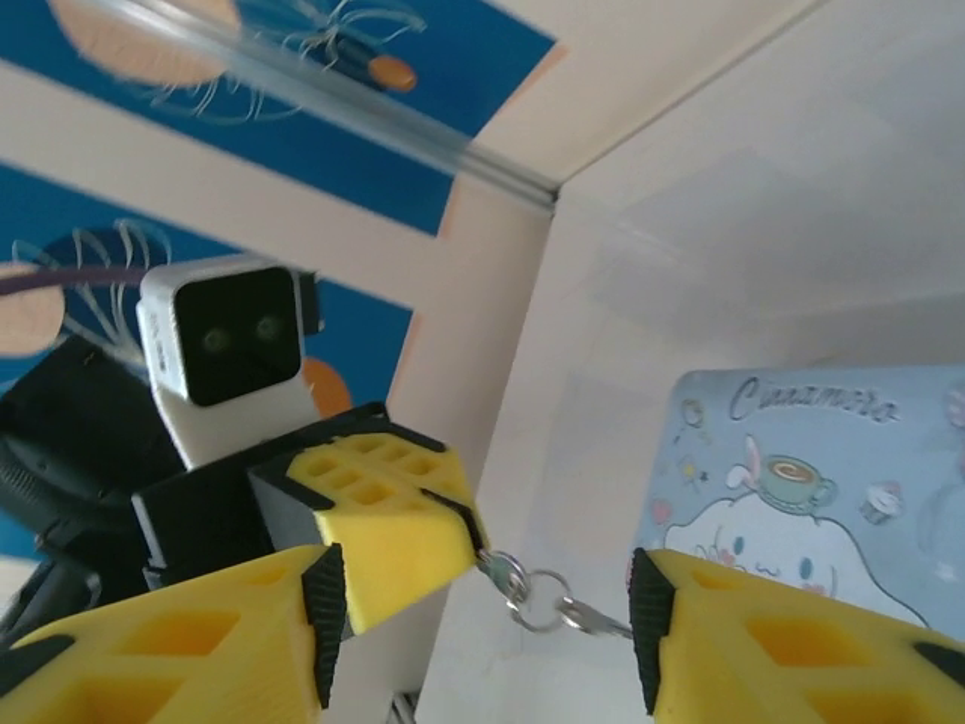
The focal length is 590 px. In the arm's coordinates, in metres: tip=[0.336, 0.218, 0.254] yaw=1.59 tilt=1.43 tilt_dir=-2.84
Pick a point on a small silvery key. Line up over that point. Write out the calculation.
Small silvery key: pixel (505, 569)
Spot straight below the gripper: right of the image
Error right in the image ≈ -0.047 m
Error up in the image ≈ 0.028 m
Image right, in the arm's axes = (cos(yaw), sin(yaw)) = (cos(1.59), sin(1.59)) = (-0.019, 1.000)
Image up, in the arm's axes = (-sin(yaw), cos(yaw)) = (-1.000, -0.019)
Move = error right × image right + error up × image up = -0.047 × (-0.019, 1.000) + 0.028 × (-1.000, -0.019) = (-0.027, -0.048) m
New position = tip + move = (0.336, 0.218) + (-0.027, -0.048) = (0.309, 0.170) m
Length of the move = √((-0.027)² + (-0.048)²) = 0.055 m
Lined up to begin with (within 0.02 m)? 0.055 ≥ 0.02, so no
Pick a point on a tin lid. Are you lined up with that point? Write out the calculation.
Tin lid: pixel (813, 466)
Spot straight below the gripper: right of the image
Error right in the image ≈ -0.036 m
Error up in the image ≈ 0.099 m
Image right, in the arm's axes = (cos(yaw), sin(yaw)) = (cos(1.59), sin(1.59)) = (-0.019, 1.000)
Image up, in the arm's axes = (-sin(yaw), cos(yaw)) = (-1.000, -0.019)
Move = error right × image right + error up × image up = -0.036 × (-0.019, 1.000) + 0.099 × (-1.000, -0.019) = (-0.098, -0.038) m
New position = tip + move = (0.336, 0.218) + (-0.098, -0.038) = (0.238, 0.180) m
Length of the move = √((-0.098)² + (-0.038)²) = 0.105 m
Lined up (within 0.02 m)? 0.105 ≥ 0.02, so no
